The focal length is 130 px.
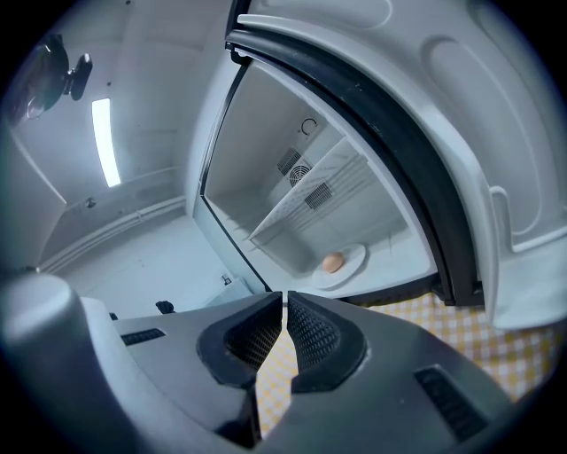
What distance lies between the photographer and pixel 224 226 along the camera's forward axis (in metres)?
0.381

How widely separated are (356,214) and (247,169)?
1.160 ft

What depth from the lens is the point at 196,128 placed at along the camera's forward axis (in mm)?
1427

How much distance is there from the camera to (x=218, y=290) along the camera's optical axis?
2283 mm

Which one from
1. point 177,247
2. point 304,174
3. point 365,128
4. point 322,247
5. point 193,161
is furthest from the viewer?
point 177,247

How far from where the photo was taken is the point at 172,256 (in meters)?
2.076

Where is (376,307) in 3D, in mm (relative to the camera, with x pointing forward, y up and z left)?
(196, -147, -166)

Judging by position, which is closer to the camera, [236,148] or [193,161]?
[236,148]

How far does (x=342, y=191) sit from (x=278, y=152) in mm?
233

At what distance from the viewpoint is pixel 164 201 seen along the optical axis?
80.87 inches

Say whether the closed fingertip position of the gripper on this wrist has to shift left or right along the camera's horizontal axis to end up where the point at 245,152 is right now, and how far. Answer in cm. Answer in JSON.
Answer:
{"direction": "left", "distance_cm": 10.0}

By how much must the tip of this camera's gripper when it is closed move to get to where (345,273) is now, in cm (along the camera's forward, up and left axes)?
(15.9, -4.7, -13.5)

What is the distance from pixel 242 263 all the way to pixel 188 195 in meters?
1.746

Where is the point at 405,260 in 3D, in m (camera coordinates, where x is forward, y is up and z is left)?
(0.170, -0.054, -0.193)

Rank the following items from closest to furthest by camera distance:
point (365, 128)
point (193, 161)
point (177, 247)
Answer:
point (365, 128) < point (193, 161) < point (177, 247)

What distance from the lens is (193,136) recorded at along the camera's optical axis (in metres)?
1.523

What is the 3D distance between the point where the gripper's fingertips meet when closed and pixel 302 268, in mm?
368

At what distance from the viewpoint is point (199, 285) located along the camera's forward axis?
2.140 meters

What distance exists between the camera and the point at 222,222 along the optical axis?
0.382 m

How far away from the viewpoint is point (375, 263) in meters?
0.226

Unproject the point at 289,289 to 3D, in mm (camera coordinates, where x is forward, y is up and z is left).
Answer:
(394, -195, -12)

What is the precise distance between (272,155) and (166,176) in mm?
2973

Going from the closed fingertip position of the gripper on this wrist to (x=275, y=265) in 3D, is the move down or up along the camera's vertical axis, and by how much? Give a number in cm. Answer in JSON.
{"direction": "down", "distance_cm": 6.8}

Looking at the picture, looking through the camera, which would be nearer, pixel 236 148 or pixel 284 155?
pixel 236 148

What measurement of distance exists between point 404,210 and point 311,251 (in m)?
0.386

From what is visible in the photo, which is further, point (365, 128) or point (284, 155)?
point (284, 155)

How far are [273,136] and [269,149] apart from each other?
4.5 centimetres
